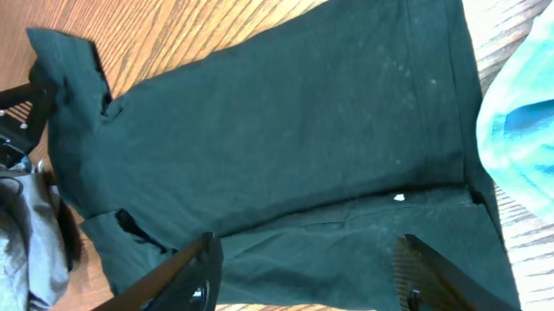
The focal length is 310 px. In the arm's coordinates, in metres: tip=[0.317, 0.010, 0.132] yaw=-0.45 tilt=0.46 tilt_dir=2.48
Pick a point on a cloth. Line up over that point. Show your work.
Cloth: pixel (548, 114)
Going straight down, the gripper lands at: (397, 126)
Gap right in the image ≈ 0.079 m
Gap up in the image ≈ 0.021 m
Image right, in the arm's axes = (cos(yaw), sin(yaw)) = (cos(-0.45), sin(-0.45)) = (0.900, -0.435)
Image up, in the arm's axes = (-sin(yaw), cos(yaw)) = (0.435, 0.900)
Move = gap right × image right + gap up × image up = 0.079 × (0.900, -0.435) + 0.021 × (0.435, 0.900) = (0.080, -0.015) m
New position = tip + move = (0.317, 0.010) + (0.080, -0.015) = (0.397, -0.005) m
Length of the move = √(0.080² + (-0.015)²) = 0.081 m
Already lined up (within 0.02 m)? 0.081 ≥ 0.02, so no
